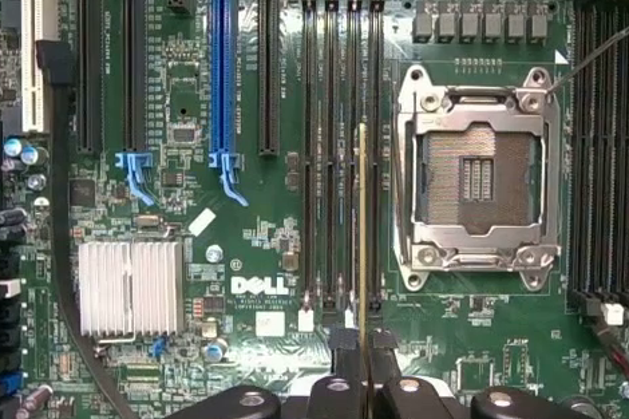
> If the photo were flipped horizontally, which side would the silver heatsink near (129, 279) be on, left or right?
right
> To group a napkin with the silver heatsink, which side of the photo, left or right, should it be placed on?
left
